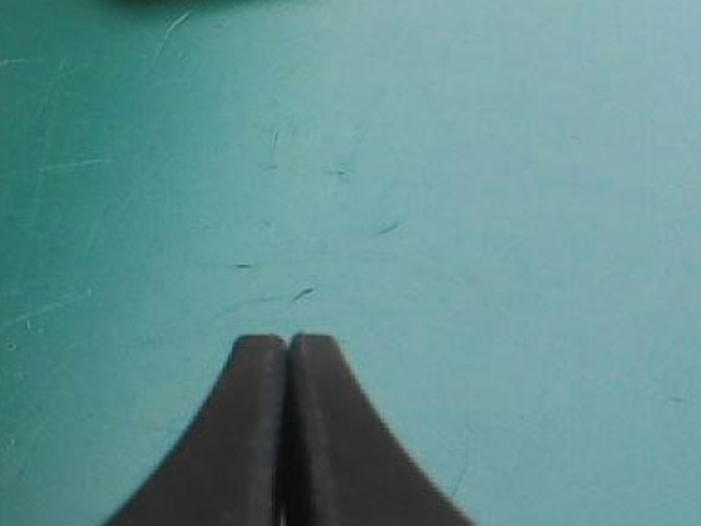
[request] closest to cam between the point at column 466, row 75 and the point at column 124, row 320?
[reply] the point at column 124, row 320
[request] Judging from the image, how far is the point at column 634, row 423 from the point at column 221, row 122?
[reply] 14.7 centimeters
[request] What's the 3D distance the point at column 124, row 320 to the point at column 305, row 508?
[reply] 16.8 centimeters
